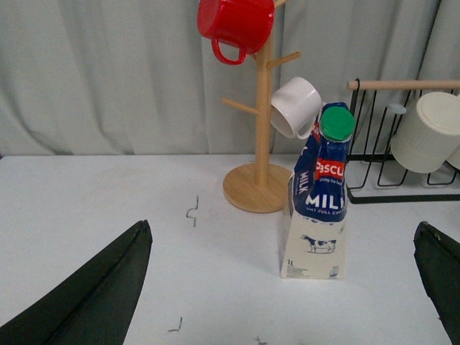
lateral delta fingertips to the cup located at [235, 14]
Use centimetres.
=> 2.1 left
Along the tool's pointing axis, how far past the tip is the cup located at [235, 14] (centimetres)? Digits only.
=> 30.8
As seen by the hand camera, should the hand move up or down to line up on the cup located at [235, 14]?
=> up
